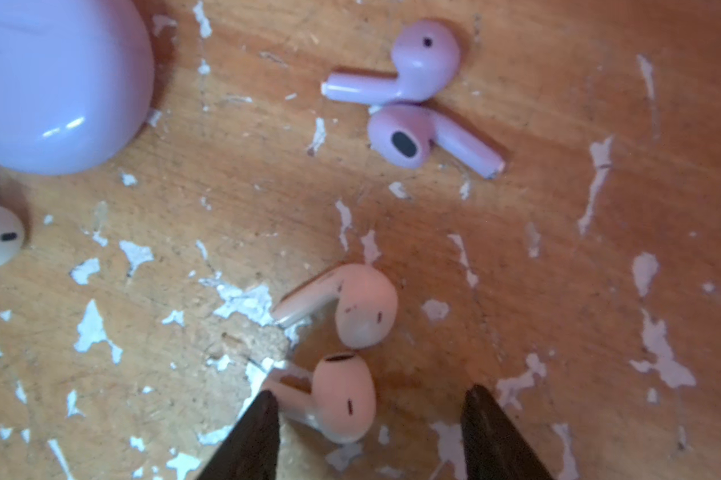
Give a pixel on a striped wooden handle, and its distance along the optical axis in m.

not in view

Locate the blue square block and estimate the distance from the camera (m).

not in view

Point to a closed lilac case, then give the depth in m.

x=38, y=56, 0.083 metres

